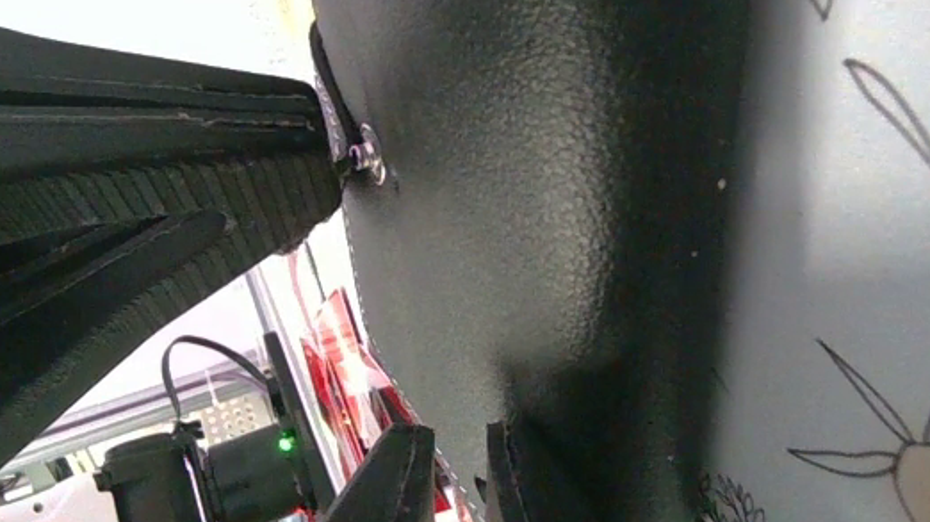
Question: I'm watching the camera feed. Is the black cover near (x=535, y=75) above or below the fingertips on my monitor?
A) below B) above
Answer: B) above

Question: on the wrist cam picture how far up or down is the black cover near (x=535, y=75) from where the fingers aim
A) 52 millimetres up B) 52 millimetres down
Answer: A) 52 millimetres up

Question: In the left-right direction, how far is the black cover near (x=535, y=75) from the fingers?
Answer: 5 millimetres to the right

